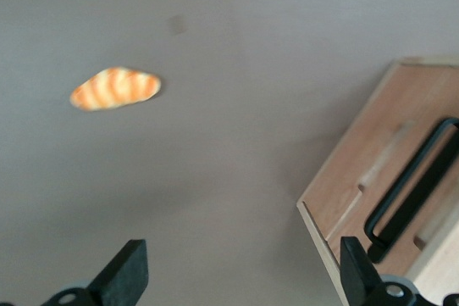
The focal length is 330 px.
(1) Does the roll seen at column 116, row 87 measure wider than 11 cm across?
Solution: No
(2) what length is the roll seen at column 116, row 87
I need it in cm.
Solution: Roughly 14.3 cm
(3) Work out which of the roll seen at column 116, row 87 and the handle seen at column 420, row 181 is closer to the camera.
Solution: The handle
